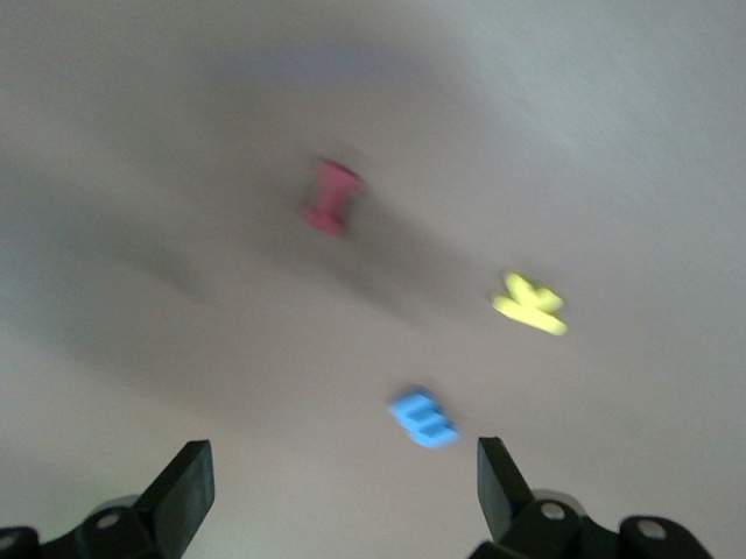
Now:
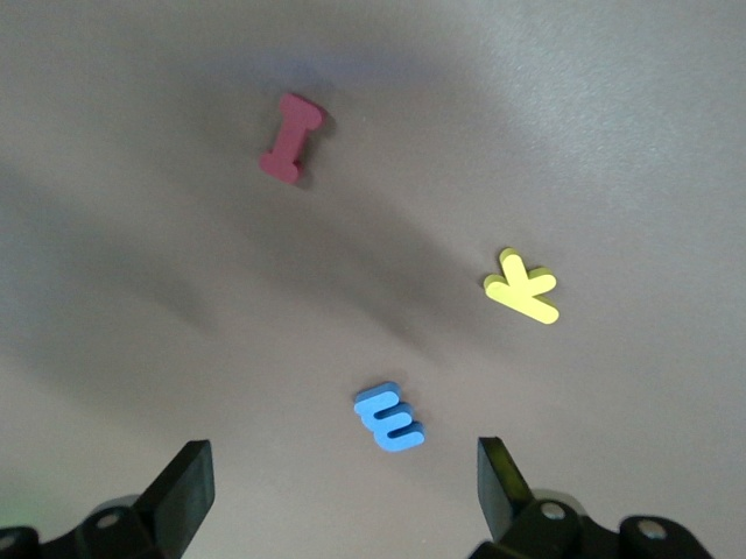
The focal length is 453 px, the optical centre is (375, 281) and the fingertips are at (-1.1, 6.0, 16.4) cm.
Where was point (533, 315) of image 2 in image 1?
[545, 327]
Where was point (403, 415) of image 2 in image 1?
[435, 415]
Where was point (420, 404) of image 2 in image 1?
[450, 405]
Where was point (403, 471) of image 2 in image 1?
[441, 465]
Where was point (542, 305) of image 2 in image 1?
[552, 320]
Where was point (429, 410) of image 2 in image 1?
[459, 410]
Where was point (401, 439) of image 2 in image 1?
[436, 436]
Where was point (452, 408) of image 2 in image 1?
[480, 407]
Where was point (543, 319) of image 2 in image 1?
[555, 332]
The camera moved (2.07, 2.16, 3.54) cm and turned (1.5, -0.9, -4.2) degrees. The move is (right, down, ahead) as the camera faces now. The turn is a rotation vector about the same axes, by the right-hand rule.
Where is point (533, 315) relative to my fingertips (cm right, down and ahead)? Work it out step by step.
In image 1: (545, 327)
Lens distortion: small
Corrected for the turn = (545, 327) rotated by (-1.5, 0.9, 4.2) degrees = (549, 352)
Parallax in y = 352 - 315 = 37 px
Pixels from centre = 352 - 281 = 71 px
Depth = (focal length * move down - pixels from centre * move ahead) / parallax = (453 * 2.16 - 71 * 3.54) / 37 = (978.48 - 251.34) / 37 = 727.14 / 37 = 19.7 cm
Right of the camera = (x - centre x) * depth / focal length = (533 - 375) * 19.7 / 453 = 6.9 cm
Down from the camera = (y - centre y) * depth / focal length = (315 - 281) * 19.7 / 453 = 1.5 cm
Offset = (right, down, depth) - fingertips = (6.9, 1.5, 19.7) - (-1.1, 6.0, 16.4) = (8.0, -4.5, 3.3) cm
Would the fingertips close on that exact spot? no
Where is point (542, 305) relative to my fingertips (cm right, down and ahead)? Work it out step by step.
In image 1: (552, 320)
Lens distortion: small
Corrected for the turn = (552, 320) rotated by (-1.5, 0.9, 4.2) degrees = (557, 346)
Parallax in y = 346 - 305 = 41 px
Pixels from centre = 346 - 281 = 65 px
Depth = (focal length * move down - pixels from centre * move ahead) / parallax = (453 * 2.16 - 65 * 3.54) / 41 = (978.48 - 230.1) / 41 = 748.38 / 41 = 18.3 cm
Right of the camera = (x - centre x) * depth / focal length = (542 - 375) * 18.3 / 453 = 6.7 cm
Down from the camera = (y - centre y) * depth / focal length = (305 - 281) * 18.3 / 453 = 1.0 cm
Offset = (right, down, depth) - fingertips = (6.7, 1.0, 18.3) - (-1.1, 6.0, 16.4) = (7.8, -5.0, 1.9) cm
Would the fingertips close on that exact spot? no
